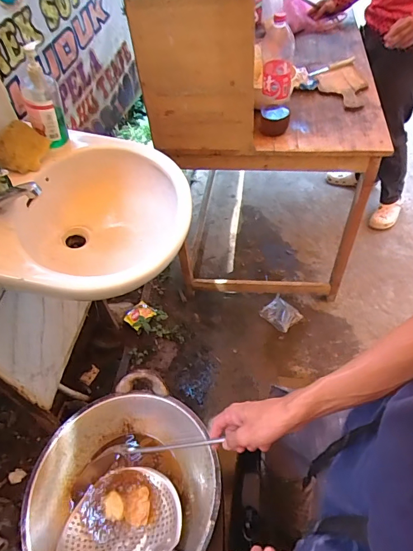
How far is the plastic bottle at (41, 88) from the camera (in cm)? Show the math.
Edges: (25, 44), (55, 148)
True span: about 21.6 cm
Span in the image = sqrt((55 - 25)^2 + (148 - 44)^2) = 108 px
Focal length: about 380 px
Distance from the camera = focal length * true span / span in the image = 380 * 21.6 / 108 = 76.0 cm
